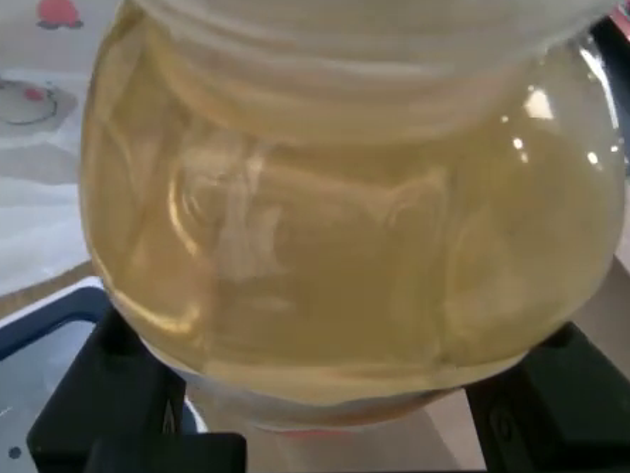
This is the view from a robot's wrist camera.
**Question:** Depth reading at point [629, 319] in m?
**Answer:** Roughly 0.294 m.

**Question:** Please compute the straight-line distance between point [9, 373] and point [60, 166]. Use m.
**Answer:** Roughly 0.196 m.

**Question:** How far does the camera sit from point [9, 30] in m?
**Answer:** Roughly 0.299 m.

